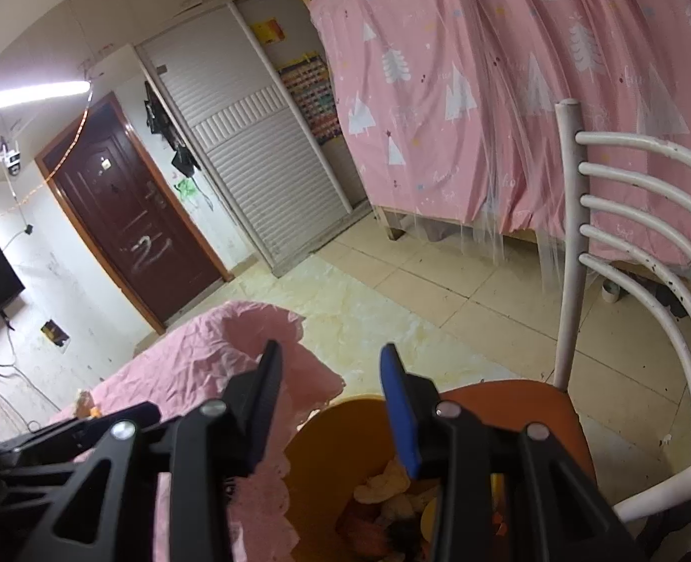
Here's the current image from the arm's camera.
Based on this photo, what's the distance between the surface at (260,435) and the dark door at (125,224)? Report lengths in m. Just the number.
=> 2.74
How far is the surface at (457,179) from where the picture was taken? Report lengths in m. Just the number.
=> 1.15
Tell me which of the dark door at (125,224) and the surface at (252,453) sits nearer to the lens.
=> surface at (252,453)
